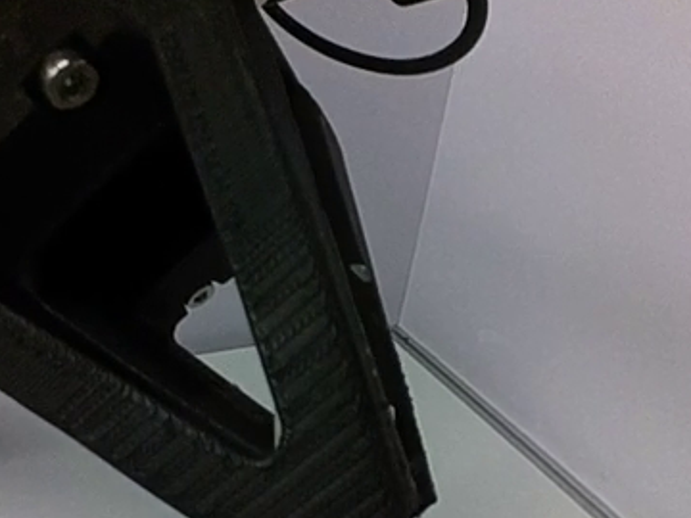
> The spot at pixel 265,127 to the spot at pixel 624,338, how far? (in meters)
0.638
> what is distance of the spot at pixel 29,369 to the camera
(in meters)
0.073
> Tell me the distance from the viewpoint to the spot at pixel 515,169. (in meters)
0.754
